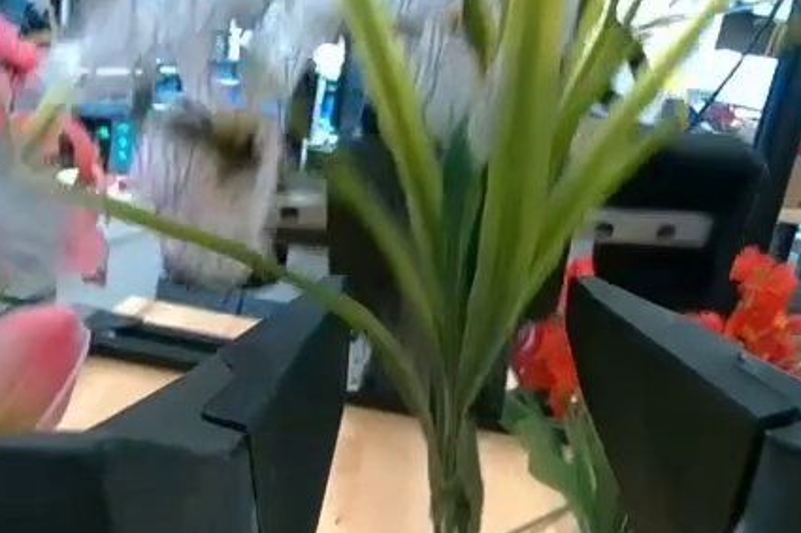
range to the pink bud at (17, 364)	16.5 centimetres.
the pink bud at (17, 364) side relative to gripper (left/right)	Left.
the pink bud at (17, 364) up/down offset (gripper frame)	Down 4.2 centimetres.
